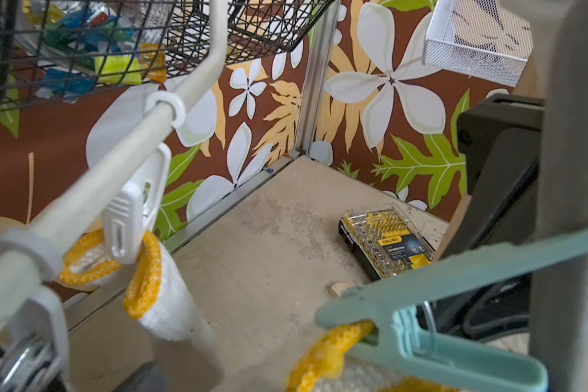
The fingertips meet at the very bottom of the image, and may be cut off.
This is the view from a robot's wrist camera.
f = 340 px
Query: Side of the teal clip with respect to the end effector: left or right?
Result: right
